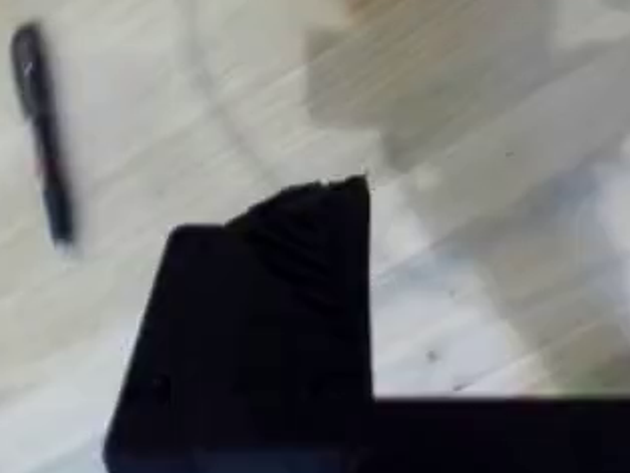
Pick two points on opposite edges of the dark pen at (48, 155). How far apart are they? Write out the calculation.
Physical size ≈ 13.0 cm
Endpoints: (21, 26), (68, 248)
Apparent size = sqrt((68 - 21)^2 + (248 - 26)^2) = 227 px
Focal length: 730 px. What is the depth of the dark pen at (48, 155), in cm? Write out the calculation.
Distance = focal length * physical size / apparent size = 730 * 13.0 / 227 = 41.8 cm
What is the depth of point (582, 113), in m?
0.40
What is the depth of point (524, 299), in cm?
43.3
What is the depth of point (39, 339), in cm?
45.5
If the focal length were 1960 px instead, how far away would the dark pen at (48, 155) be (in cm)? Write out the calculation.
Distance = focal length * physical size / apparent size = 1960 * 13.0 / 227 = 112.2 cm
